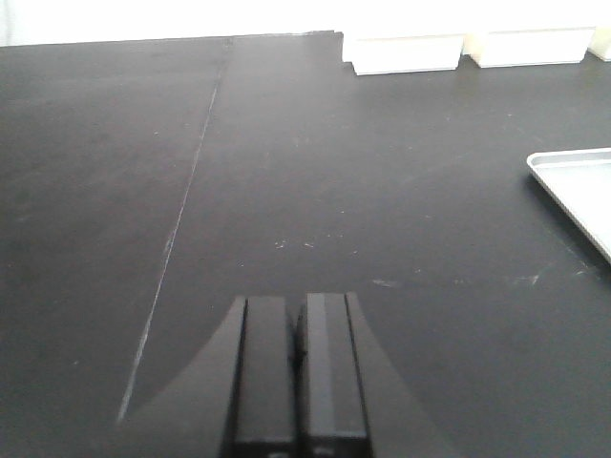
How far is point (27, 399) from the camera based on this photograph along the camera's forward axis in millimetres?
251

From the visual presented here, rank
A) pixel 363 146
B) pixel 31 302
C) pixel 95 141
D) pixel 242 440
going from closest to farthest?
pixel 242 440, pixel 31 302, pixel 363 146, pixel 95 141

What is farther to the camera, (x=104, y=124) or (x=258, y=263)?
(x=104, y=124)

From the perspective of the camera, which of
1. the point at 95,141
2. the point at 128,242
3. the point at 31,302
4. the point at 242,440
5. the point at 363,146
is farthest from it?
the point at 95,141

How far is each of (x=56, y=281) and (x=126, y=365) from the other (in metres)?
0.10

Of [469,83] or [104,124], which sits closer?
[104,124]

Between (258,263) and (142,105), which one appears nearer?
(258,263)

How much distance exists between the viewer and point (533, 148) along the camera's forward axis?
1.416 feet

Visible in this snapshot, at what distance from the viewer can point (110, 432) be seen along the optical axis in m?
0.23

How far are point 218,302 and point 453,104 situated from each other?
355 mm

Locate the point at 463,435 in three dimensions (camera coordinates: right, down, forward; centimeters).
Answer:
(8.0, 10.8, 22.6)

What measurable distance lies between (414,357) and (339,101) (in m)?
0.34

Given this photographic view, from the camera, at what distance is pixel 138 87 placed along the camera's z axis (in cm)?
60.0

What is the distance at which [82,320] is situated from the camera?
29.3 cm

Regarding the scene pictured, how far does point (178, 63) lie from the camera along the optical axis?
0.67 metres

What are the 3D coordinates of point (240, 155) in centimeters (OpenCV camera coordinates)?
(-5.3, -5.2, 44.9)

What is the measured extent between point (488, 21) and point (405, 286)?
1.334 feet

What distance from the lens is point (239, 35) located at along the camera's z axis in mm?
757

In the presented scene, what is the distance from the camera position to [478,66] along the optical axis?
1.976 ft

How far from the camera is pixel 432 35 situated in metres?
0.57

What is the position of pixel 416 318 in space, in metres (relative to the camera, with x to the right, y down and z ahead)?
(0.073, 0.066, 0.282)

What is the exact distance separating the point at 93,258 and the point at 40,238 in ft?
0.18

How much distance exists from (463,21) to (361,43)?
0.12m
